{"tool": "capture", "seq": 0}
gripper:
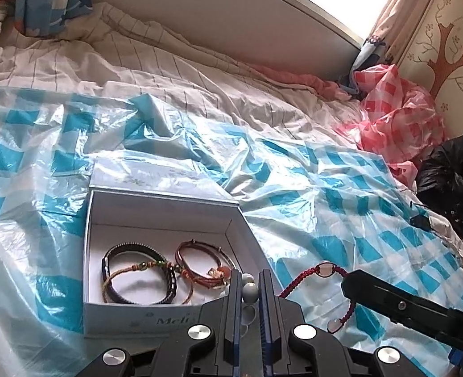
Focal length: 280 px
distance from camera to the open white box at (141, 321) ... 18.6 cm.
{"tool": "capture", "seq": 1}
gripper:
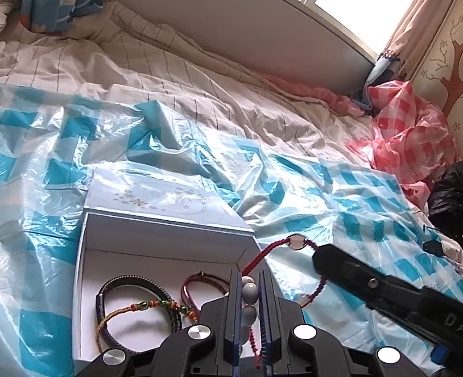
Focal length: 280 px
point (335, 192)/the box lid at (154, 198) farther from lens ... Point (335, 192).
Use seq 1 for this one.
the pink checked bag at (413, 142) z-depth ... 97.1 cm.
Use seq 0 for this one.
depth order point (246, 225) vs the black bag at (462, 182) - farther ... The black bag at (462, 182).
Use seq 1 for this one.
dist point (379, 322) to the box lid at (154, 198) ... 32.8 cm.
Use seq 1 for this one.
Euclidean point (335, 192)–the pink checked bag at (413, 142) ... 65.9 cm.
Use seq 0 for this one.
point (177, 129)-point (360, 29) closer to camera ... Point (177, 129).
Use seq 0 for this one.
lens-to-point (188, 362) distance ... 6.5 cm.
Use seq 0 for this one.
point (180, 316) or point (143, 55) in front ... Point (180, 316).
